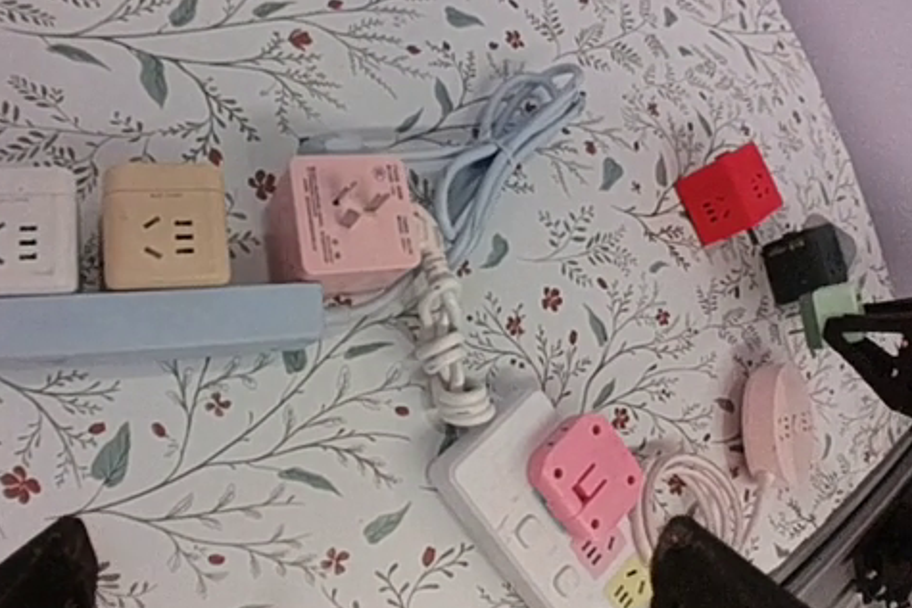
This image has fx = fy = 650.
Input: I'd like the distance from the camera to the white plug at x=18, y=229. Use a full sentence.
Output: The range from the camera to the white plug at x=18, y=229 is 25.4 cm.
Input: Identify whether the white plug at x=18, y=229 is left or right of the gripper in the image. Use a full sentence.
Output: Relative to my fingers, the white plug at x=18, y=229 is on my left.
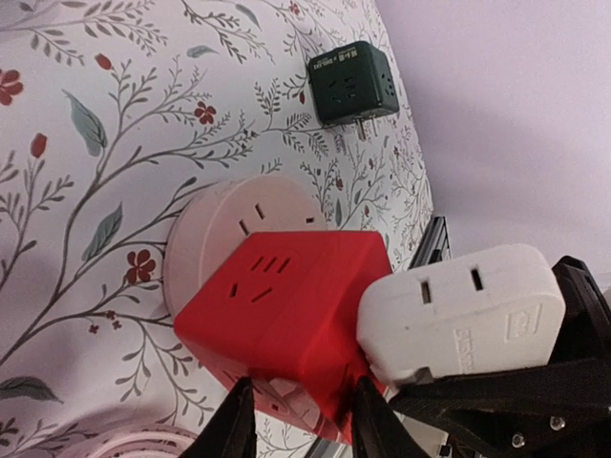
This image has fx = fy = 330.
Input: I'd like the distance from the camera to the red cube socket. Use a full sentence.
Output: The range from the camera to the red cube socket is 9.2 cm.
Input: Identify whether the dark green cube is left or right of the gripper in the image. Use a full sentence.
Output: Relative to my fingers, the dark green cube is on my right.
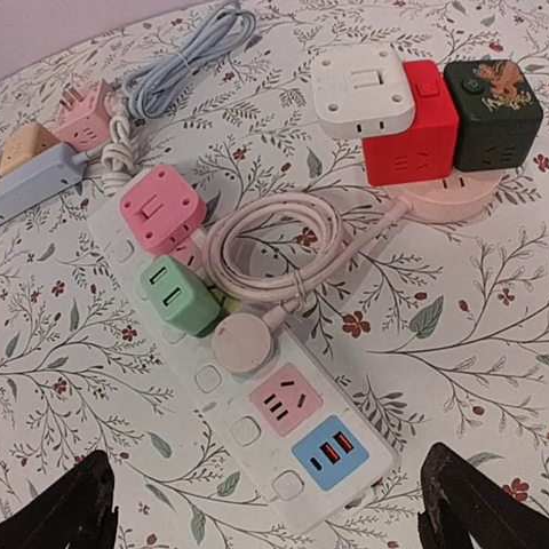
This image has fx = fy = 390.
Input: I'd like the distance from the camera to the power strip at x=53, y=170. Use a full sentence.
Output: The range from the camera to the power strip at x=53, y=170 is 35.4 cm.
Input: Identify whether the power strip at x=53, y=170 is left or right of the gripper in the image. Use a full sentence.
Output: Relative to my fingers, the power strip at x=53, y=170 is on my left.
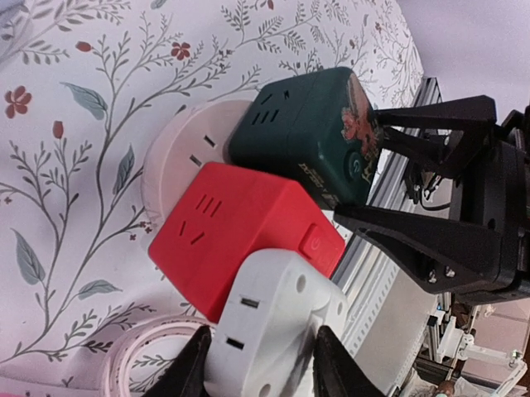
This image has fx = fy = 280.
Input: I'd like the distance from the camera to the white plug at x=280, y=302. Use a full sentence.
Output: The range from the camera to the white plug at x=280, y=302 is 7.6 cm.
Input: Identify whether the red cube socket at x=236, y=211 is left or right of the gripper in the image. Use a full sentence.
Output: Relative to my fingers, the red cube socket is on my left.
